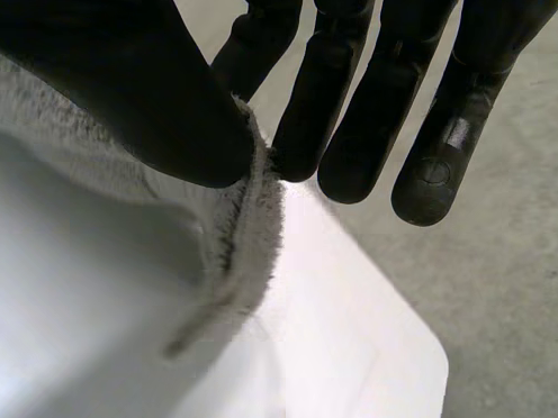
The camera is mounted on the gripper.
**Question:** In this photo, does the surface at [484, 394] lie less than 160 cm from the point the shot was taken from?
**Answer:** Yes

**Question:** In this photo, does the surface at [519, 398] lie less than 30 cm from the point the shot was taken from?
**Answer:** No

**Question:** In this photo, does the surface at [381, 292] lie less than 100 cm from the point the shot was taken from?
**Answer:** Yes

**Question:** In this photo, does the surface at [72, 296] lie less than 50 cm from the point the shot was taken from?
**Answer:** Yes

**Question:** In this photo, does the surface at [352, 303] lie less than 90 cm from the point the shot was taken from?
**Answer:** Yes

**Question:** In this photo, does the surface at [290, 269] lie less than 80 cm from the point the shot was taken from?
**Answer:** Yes

